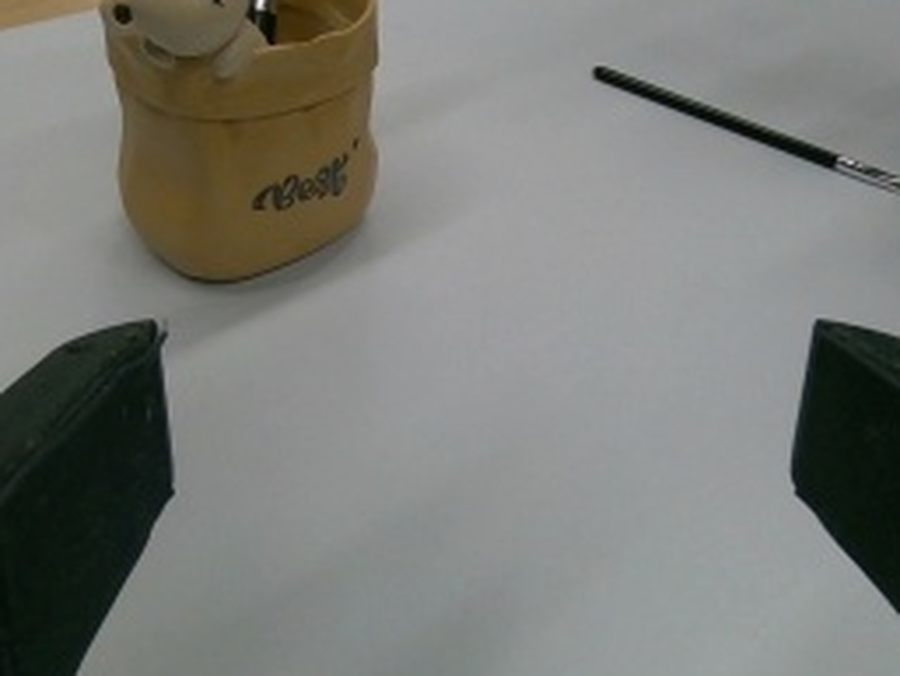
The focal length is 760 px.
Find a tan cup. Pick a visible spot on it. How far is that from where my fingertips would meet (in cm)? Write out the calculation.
Where the fingertips would meet: pixel (469, 364), depth ≈ 11.4 cm
Tan cup: pixel (246, 148), depth ≈ 21.2 cm
Ahead = object depth − fingertip depth = 21.2 − 11.4 = 9.8 cm
Right of the fingertips ≈ -5.3 cm
Down from the fingertips ≈ -5.4 cm
Straight-line distance = √(ahead² + right² + down²) = √(9.8² + (-5.3)² + (-5.4)²) = 12.4 cm
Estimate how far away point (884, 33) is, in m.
0.421
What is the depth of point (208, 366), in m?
0.223
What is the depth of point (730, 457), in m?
0.213
